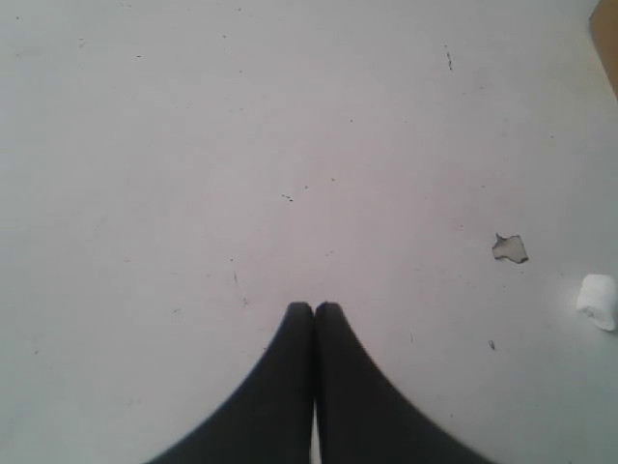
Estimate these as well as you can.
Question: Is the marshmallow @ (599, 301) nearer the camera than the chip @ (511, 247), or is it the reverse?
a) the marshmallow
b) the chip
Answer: a)

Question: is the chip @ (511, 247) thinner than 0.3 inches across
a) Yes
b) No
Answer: b)

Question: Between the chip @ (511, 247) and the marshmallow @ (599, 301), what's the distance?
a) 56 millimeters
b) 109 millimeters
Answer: a)

